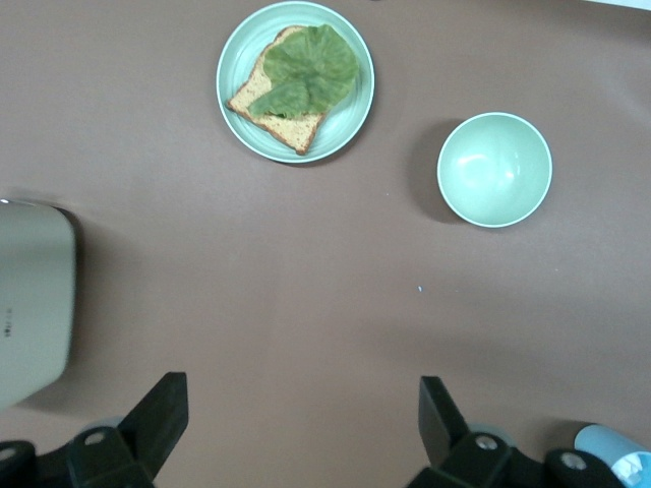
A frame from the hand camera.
The z-distance from the camera to the spot at pixel 22,448 is 9.9 cm.
Measured from the camera, the farther of the spot at pixel 288,412 and the spot at pixel 497,445 is the spot at pixel 288,412.
Relative to the camera, the spot at pixel 274,108 sits at a depth of 47.8 cm.
The z-distance from the camera to the spot at pixel 553,230 is 51.8 cm.
The direct distance between the spot at pixel 553,230 and the spot at pixel 93,139 works out to 62.7 cm.
Measured point to point, the spot at pixel 497,445 and the spot at pixel 288,412 are 48.9 cm apart.
The segment joining the spot at pixel 45,191 and the spot at pixel 22,448 has a length of 54.9 cm.
The z-distance from the camera to the spot at pixel 93,139 is 52.6 cm.
